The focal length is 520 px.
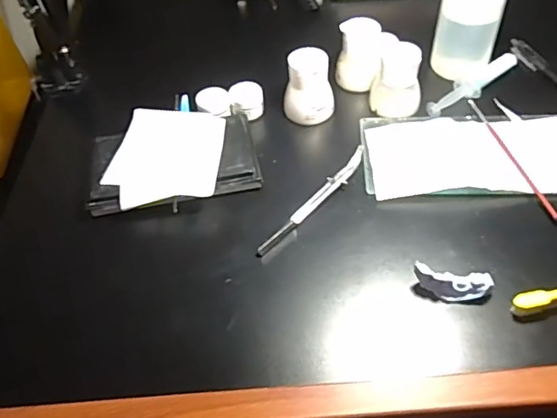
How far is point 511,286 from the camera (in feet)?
1.286

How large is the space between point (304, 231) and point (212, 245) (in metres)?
0.079

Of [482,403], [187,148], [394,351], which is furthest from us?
[187,148]

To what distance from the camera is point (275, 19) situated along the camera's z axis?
685 millimetres

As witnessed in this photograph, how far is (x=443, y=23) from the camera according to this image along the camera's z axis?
539 mm

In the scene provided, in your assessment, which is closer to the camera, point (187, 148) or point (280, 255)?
point (280, 255)

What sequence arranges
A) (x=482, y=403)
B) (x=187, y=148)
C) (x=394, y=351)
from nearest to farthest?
(x=482, y=403) → (x=394, y=351) → (x=187, y=148)

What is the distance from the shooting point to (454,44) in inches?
21.62

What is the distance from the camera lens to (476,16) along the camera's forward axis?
0.519 metres

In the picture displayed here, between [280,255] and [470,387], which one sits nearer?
[470,387]

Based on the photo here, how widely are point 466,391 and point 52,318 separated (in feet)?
1.063

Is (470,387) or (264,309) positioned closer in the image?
(470,387)

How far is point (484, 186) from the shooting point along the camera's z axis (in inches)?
17.85

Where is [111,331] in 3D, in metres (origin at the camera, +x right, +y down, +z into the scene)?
(-0.131, 0.096, 0.409)

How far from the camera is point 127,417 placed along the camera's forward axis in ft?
1.133

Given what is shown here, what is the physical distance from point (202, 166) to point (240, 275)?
0.112 meters

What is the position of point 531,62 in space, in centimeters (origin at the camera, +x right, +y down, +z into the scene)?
(27.7, -16.0, 56.6)

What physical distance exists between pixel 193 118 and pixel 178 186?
0.088m

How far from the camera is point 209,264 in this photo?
1.360 ft

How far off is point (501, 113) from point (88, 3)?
653mm

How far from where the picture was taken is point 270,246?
42.8cm

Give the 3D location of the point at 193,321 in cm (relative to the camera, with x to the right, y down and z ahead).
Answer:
(-6.4, 8.6, 39.5)

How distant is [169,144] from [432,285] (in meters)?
0.268
